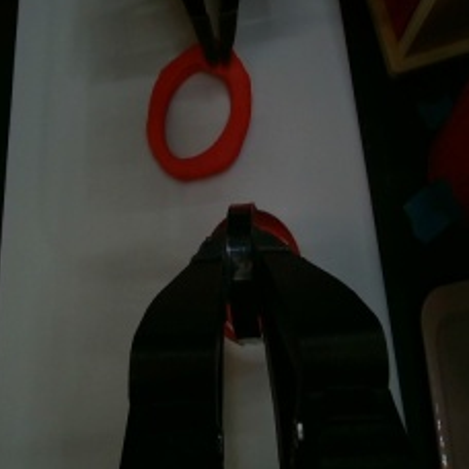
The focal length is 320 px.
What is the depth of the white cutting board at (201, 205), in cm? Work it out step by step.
Real size ≈ 25.7 cm
Opposite edges: (5, 205), (369, 205)
Apparent size = 369 - 5 = 364 px
Depth = focal length × real size / apparent size = 320 × 25.7 / 364 = 22.6 cm
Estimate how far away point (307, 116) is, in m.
0.226
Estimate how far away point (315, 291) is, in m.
0.087
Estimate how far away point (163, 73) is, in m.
0.237
